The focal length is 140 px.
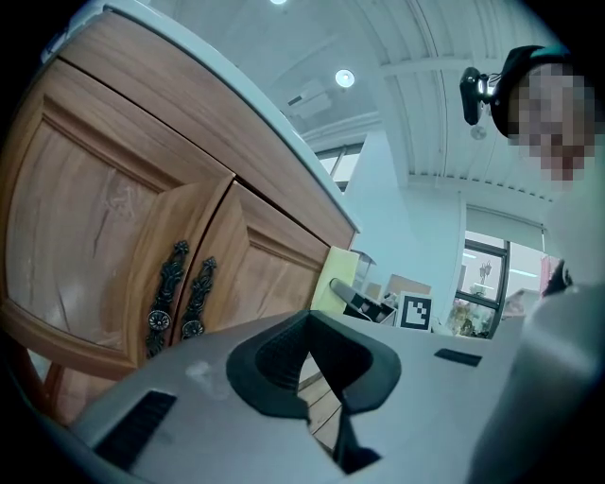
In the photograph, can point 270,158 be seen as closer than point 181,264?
No

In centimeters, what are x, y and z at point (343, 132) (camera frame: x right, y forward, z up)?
(125.0, 392.8, 355.8)

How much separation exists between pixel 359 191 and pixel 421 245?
65.90 inches

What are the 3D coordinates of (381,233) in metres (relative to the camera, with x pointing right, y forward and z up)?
(1.328, 2.320, 0.146)

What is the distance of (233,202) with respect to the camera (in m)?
0.13

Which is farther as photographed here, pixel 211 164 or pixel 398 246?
pixel 398 246

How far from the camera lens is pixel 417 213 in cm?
205.5

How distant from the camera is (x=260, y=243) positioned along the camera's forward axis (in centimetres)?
16.7

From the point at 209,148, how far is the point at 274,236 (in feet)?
0.39

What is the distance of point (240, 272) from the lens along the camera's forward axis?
157 millimetres

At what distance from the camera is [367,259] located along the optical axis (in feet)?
6.08

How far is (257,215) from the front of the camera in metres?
0.15

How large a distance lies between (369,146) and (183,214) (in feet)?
14.61

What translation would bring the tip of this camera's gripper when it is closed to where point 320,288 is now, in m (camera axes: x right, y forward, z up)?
(0.024, 0.173, -0.044)

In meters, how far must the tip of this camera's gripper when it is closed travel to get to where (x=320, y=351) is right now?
0.03

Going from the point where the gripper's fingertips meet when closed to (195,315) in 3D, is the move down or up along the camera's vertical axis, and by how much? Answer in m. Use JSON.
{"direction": "down", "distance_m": 0.024}

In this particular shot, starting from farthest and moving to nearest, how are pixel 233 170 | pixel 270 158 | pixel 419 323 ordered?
pixel 419 323 → pixel 270 158 → pixel 233 170

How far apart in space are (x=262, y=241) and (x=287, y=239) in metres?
0.04

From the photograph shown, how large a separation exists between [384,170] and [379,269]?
217.6 centimetres

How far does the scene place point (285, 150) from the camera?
15.6cm

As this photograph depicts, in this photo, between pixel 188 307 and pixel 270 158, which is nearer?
pixel 188 307

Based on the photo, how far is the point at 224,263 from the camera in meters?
0.14

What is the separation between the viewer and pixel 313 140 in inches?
185.66

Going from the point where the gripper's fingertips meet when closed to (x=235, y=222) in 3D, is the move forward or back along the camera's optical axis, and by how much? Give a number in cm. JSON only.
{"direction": "forward", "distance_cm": 2.8}

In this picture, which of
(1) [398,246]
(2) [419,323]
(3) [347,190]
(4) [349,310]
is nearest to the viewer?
(2) [419,323]

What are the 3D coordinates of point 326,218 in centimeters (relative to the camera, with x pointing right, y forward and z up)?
(3.7, 24.4, 3.9)

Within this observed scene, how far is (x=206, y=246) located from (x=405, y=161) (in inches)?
108.03
